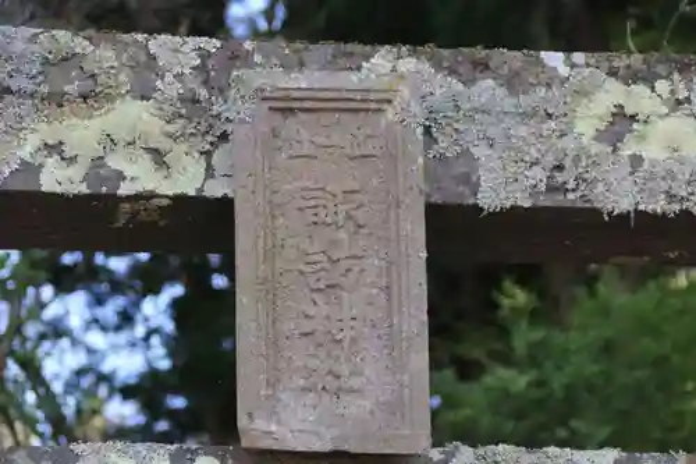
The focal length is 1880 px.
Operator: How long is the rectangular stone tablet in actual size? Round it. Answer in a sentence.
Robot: It comes to about 0.5 metres.
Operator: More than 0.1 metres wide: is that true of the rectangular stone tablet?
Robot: Yep.
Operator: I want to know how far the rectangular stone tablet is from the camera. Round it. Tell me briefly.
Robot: Roughly 2.4 metres from the viewpoint.
